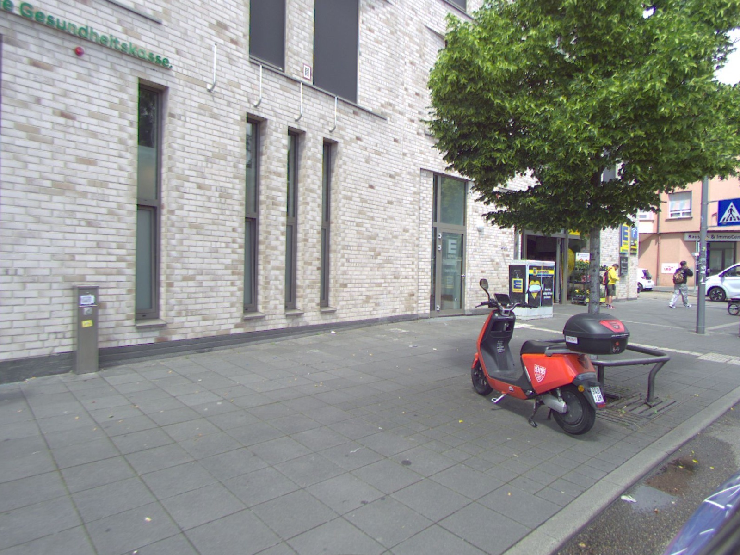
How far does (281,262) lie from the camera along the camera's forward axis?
805 centimetres

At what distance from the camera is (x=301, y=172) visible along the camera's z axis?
8.51 metres

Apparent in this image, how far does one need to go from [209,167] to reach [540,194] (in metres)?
4.75

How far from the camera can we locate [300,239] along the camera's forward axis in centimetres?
855

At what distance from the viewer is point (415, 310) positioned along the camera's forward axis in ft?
36.9

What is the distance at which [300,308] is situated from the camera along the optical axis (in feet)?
28.1

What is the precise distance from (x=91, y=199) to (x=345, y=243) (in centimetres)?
478

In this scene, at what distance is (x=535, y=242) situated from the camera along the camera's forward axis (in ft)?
73.9

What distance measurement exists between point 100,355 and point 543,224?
5.73 meters

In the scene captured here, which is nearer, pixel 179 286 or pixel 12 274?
pixel 12 274

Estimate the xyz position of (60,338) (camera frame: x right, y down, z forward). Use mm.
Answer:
(-3761, 709, 5429)

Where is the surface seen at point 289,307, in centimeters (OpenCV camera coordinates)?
(-150, 53, 850)

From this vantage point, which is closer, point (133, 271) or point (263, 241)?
point (133, 271)

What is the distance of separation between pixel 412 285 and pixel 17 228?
7.98m

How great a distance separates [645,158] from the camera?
4.43 m

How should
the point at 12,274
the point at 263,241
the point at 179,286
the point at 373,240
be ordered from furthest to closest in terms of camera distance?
the point at 373,240
the point at 263,241
the point at 179,286
the point at 12,274

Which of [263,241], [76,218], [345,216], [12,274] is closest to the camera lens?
[12,274]

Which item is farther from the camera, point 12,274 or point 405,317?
point 405,317

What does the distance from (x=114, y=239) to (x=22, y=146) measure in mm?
1414

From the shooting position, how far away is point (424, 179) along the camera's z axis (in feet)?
37.4

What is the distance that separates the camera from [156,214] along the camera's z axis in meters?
6.63

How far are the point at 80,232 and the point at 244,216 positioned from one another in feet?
8.49

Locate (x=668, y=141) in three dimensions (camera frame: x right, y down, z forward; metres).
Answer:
(2.74, -1.20, 4.32)
